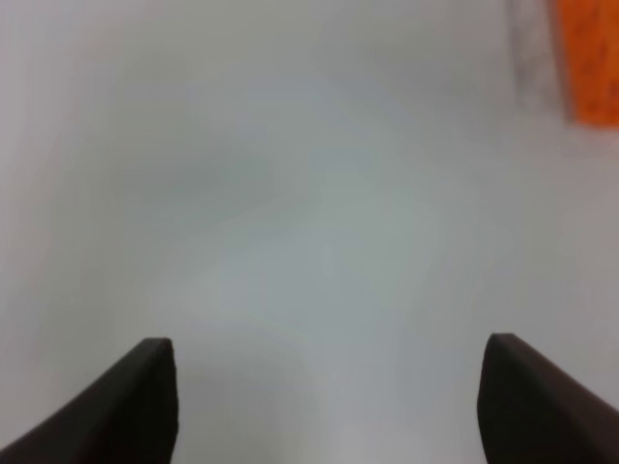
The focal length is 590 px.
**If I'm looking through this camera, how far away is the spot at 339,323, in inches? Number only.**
13.1

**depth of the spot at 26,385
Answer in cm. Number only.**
30.9

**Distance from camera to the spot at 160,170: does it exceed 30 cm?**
yes

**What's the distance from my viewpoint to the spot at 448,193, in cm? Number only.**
37.8

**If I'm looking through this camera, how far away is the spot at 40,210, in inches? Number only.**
14.1

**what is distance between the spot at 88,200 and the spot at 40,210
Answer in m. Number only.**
0.028

